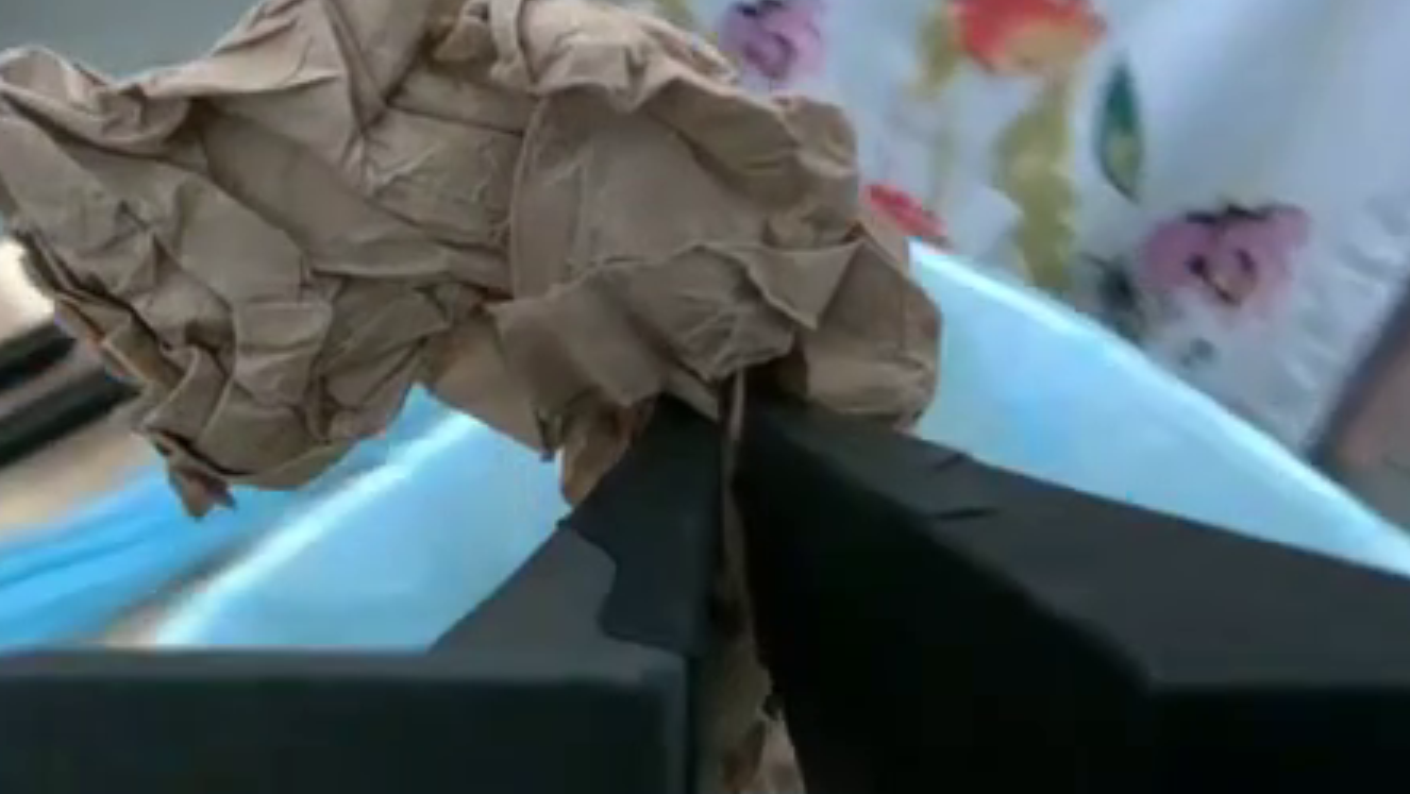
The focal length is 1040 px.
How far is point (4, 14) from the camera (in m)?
2.456
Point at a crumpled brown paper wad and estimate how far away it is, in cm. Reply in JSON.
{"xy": [441, 202], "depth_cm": 11.4}
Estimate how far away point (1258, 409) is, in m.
1.073
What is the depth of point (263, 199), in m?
0.117
